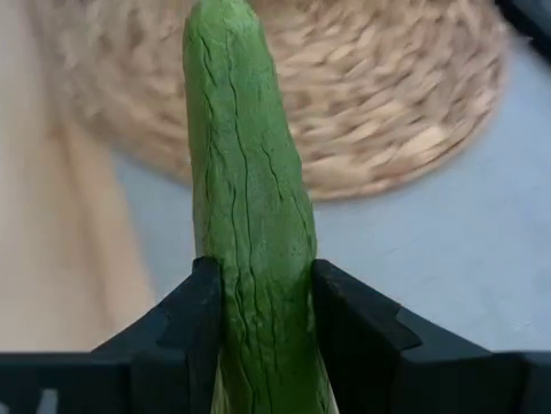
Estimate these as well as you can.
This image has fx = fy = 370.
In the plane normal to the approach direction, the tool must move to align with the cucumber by 5 millimeters to the left and 16 millimeters up.
